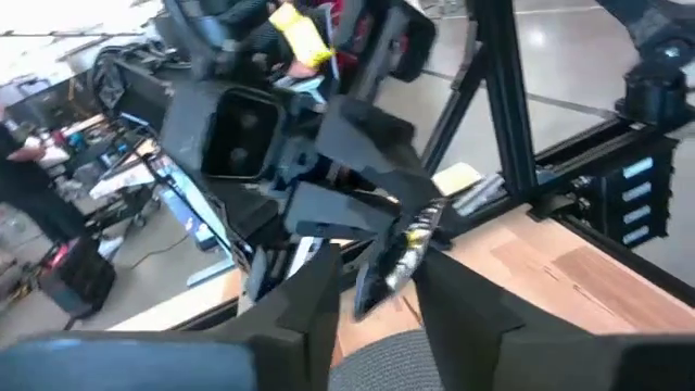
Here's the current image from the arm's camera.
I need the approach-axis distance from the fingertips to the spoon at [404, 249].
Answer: Approximately 0.005 m.
